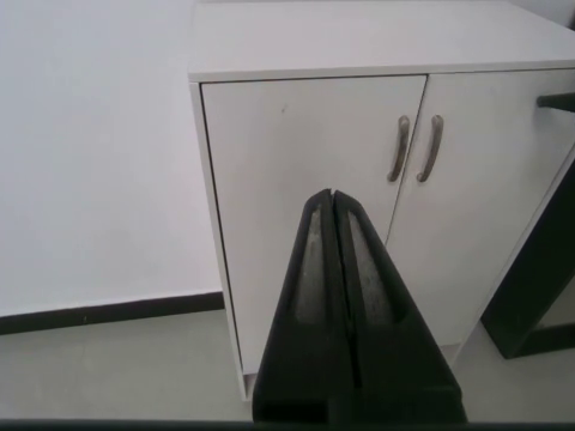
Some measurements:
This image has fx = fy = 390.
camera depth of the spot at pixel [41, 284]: 102.8 centimeters
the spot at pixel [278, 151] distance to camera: 49.6 centimeters
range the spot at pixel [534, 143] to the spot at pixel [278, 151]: 38.5 centimeters
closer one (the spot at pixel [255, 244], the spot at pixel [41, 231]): the spot at pixel [255, 244]
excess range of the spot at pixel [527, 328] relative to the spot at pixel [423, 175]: 42.2 centimeters
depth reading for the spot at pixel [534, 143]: 56.7 centimeters
